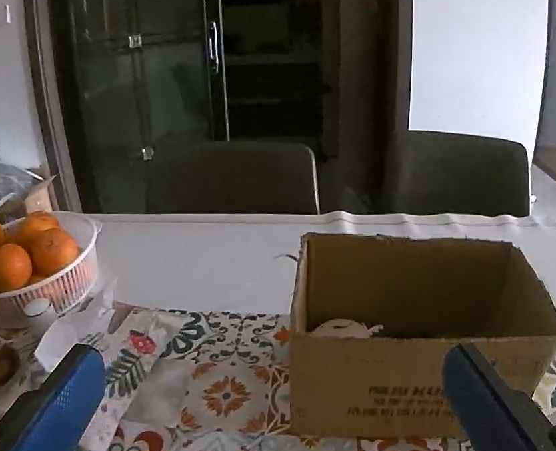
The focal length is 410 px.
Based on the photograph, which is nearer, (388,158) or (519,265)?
(519,265)

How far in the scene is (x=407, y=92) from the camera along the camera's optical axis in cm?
145.4

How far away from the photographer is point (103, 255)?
68.7 centimetres

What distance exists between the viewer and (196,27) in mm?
1484

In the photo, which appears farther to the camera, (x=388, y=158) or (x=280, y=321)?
(x=388, y=158)

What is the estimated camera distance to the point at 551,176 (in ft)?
9.819

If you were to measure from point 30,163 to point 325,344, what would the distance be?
1869 mm

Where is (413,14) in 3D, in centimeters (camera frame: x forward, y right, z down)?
(130.7, 49.6, -77.4)

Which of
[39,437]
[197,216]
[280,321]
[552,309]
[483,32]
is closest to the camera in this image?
[39,437]

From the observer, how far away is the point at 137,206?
192.1 centimetres

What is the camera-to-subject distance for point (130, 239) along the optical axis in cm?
73.6

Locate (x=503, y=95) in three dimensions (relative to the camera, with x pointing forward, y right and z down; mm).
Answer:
(1427, 913, -530)

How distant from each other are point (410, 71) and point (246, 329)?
4.147ft

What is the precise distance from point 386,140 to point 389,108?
7.67 inches

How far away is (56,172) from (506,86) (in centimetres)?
199.8

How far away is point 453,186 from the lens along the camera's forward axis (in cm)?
92.7

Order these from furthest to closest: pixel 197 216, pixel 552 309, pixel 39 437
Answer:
pixel 197 216, pixel 552 309, pixel 39 437

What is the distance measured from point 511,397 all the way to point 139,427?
1.323 ft

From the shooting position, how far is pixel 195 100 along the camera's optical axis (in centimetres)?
163.5

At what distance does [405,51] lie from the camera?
1.378 metres

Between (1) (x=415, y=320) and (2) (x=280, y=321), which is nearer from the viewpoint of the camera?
(1) (x=415, y=320)

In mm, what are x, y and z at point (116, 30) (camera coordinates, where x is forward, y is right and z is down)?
(1499, -680, -829)

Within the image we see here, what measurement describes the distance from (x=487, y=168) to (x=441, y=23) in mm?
742
